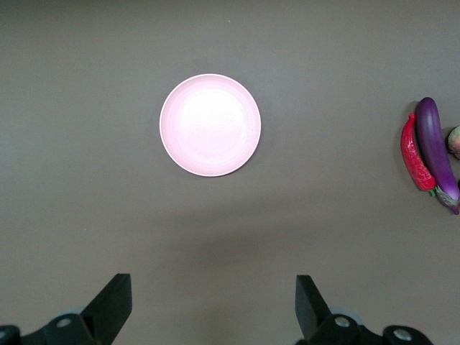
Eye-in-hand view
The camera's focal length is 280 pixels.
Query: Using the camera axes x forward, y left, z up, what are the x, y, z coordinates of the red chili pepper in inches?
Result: 21.9, -14.9, 0.3
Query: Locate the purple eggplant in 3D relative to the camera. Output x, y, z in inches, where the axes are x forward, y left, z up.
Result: 21.3, -15.4, 2.4
